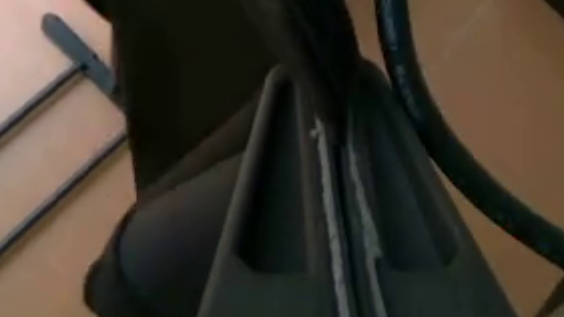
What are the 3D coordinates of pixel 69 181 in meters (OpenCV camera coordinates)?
(-0.399, 0.042, 1.227)

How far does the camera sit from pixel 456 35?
150.5 cm

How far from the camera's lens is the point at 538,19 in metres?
1.58

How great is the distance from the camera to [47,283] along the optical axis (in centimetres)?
120.7

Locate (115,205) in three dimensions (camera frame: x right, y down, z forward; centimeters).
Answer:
(-31.8, 8.8, 125.4)

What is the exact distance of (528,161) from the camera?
1.51 m

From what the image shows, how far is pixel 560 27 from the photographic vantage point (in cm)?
159.4

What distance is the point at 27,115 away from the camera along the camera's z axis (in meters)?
1.23

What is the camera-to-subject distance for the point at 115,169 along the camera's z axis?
4.156ft

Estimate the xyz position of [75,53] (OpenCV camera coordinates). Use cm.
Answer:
(-40.6, -20.7, 126.5)

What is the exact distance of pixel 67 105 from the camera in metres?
1.26

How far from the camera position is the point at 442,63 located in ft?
4.87
